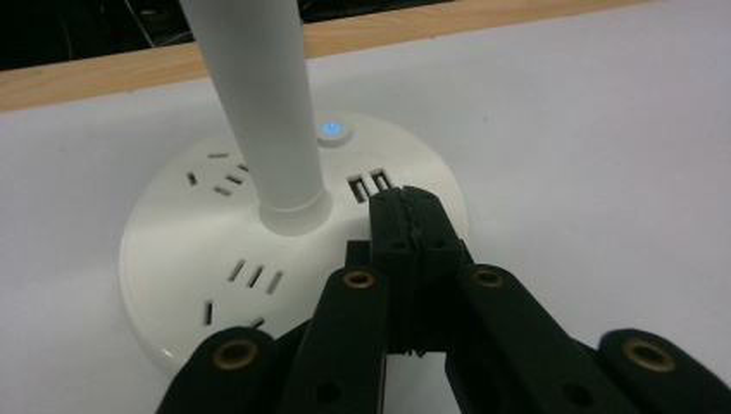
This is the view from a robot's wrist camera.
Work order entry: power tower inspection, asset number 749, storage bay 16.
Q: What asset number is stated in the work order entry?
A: The asset number stated in the work order entry is 749.
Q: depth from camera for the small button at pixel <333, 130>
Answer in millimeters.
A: Maybe 149 mm.
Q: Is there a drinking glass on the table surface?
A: No, there is not.
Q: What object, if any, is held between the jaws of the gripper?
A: Nothing; the jaws appear empty.
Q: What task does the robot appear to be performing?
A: The robot appears to be positioning its gripper over a white round-based device with sockets, possibly to operate it.
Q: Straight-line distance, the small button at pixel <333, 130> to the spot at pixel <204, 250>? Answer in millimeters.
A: I get 67 mm.
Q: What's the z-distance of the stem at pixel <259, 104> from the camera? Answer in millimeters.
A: It's roughly 86 mm from the lens.
